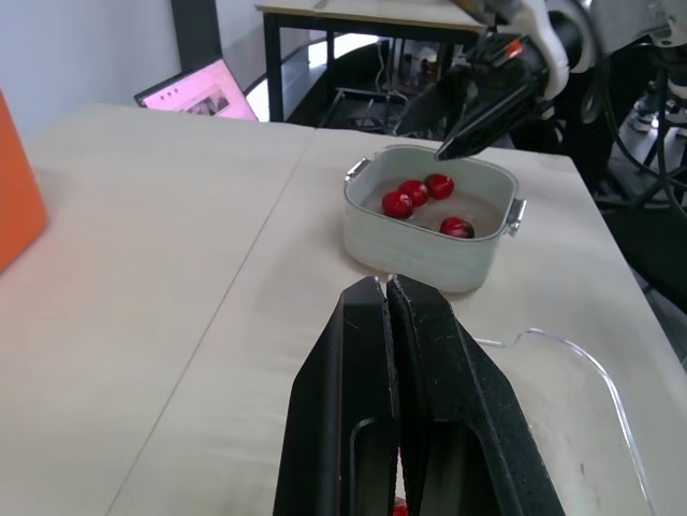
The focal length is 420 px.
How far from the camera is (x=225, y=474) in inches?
10.17

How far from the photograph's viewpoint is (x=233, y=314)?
0.361m

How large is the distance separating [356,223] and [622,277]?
285 millimetres

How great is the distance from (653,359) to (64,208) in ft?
1.967

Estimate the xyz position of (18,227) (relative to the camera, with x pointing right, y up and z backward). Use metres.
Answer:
(-0.312, 0.027, -0.397)

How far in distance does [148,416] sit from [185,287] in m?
0.128

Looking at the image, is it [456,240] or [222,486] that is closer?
[222,486]

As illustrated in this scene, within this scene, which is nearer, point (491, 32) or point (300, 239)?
point (491, 32)

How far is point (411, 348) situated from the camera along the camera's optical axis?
67 millimetres

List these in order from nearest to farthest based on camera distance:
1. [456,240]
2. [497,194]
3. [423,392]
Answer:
1. [423,392]
2. [456,240]
3. [497,194]

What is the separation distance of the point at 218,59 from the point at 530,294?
966 mm

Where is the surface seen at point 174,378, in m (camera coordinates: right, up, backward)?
(-0.127, -0.090, -0.309)

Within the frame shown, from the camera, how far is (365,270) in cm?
41.3

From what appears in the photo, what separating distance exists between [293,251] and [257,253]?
1.44 inches

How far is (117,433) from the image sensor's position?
0.274 meters

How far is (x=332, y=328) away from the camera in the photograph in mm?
74

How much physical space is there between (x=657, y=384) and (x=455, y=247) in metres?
0.191

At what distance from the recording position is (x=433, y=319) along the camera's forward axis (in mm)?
72

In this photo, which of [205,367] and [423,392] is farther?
[205,367]

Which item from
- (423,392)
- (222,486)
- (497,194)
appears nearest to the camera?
(423,392)

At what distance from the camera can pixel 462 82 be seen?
32.2 centimetres

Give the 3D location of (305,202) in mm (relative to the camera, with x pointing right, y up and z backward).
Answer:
(-48, 63, -498)

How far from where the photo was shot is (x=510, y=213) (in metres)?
0.367
